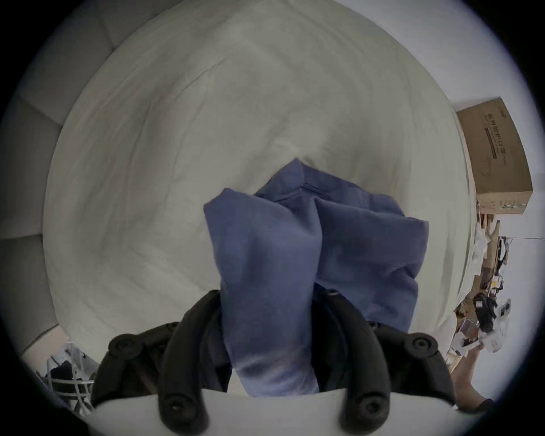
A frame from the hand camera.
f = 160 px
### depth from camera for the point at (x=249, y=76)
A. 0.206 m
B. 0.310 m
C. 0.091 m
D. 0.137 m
D

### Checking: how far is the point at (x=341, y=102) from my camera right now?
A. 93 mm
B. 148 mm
B

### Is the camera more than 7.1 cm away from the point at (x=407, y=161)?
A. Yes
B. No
A

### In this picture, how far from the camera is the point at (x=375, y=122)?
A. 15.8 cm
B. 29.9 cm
A

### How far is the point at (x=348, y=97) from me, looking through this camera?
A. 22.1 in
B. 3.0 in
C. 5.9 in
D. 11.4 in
C

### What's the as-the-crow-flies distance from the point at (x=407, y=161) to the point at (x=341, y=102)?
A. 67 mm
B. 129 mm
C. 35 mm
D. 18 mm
B

